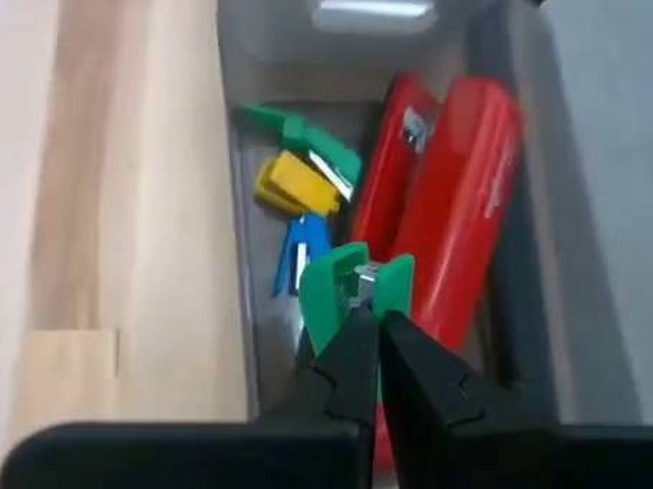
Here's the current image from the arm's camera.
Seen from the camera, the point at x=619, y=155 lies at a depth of 295 mm.
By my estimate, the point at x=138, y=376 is 204 mm from the camera.
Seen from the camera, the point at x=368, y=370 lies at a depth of 73 mm.
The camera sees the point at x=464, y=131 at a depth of 189 mm.
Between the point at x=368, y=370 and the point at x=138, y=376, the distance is 162 mm.
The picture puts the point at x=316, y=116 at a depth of 249 mm.
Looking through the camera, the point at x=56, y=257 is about 208 mm away.
